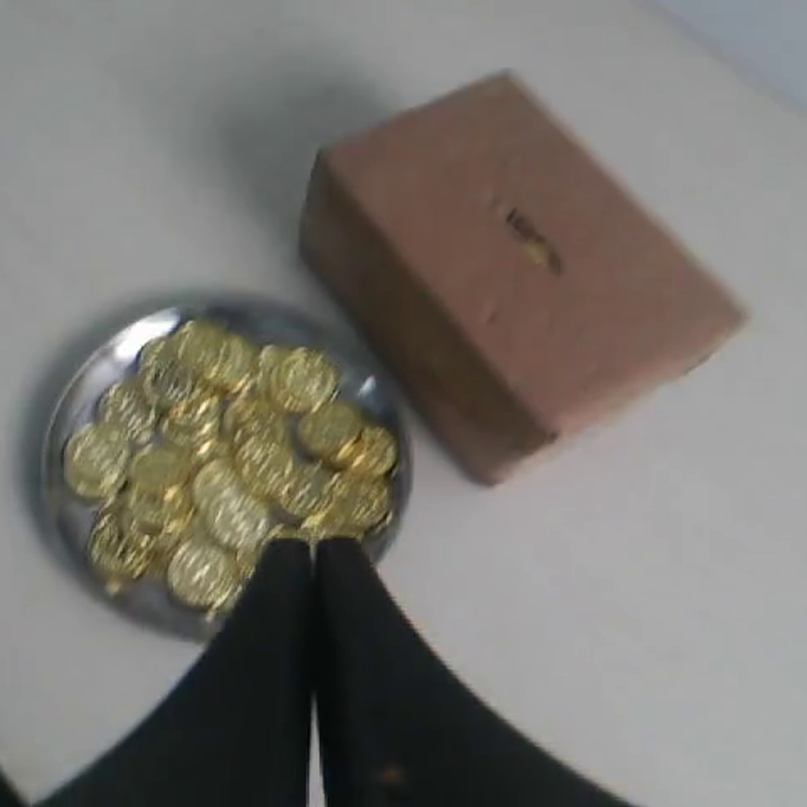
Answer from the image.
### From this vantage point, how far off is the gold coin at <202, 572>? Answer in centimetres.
~44 cm.

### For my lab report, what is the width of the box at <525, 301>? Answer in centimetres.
~16 cm.

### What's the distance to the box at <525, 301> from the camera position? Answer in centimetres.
~42 cm.

